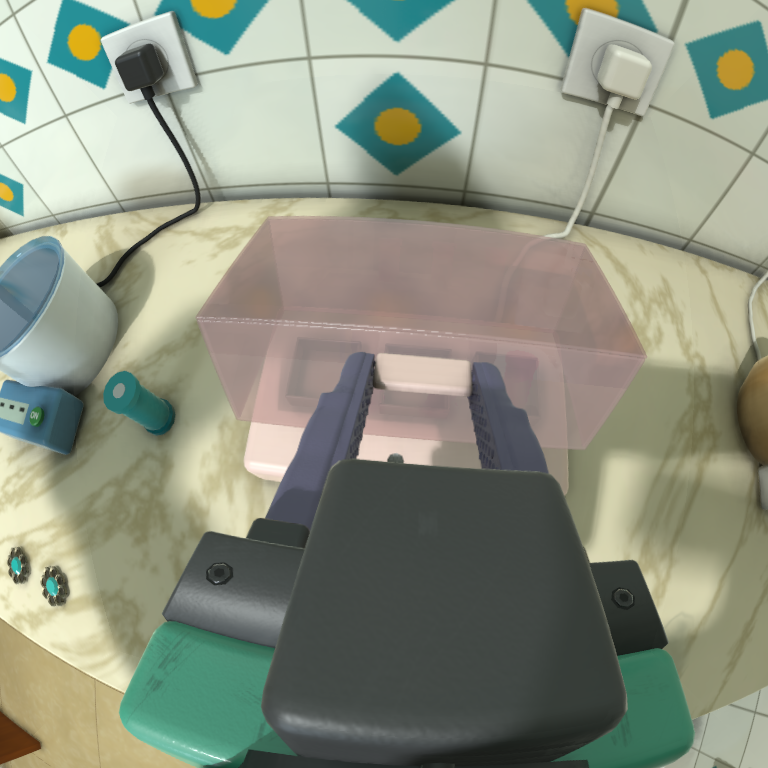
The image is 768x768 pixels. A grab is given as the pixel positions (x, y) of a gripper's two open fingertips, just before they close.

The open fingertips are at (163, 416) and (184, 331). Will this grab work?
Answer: No

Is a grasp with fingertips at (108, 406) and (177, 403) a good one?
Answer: Yes

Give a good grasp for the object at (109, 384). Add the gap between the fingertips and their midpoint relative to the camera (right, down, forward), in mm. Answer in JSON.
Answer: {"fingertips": [[124, 434], [157, 376]], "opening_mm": 54, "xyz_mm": [-190, 17, 268]}

